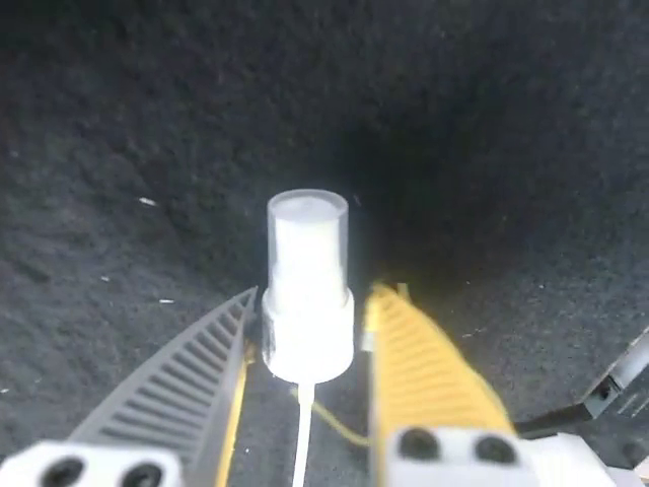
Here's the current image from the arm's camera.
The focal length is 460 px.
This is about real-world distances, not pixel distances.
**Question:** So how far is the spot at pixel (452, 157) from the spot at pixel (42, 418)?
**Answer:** That's roughly 17.1 cm.

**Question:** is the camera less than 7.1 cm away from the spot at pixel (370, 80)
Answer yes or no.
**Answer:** No.

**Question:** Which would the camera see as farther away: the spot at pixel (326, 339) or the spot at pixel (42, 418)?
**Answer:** Farther: the spot at pixel (42, 418)

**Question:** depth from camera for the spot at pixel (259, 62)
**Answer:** I'd estimate 11.6 cm.

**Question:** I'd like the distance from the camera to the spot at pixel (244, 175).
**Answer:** Around 13.0 cm.

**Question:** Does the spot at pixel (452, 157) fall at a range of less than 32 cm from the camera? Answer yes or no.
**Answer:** Yes.

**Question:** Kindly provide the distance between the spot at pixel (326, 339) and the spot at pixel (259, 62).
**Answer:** I'd say 7.3 cm.

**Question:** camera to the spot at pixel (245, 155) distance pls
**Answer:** Looks like 12.7 cm.

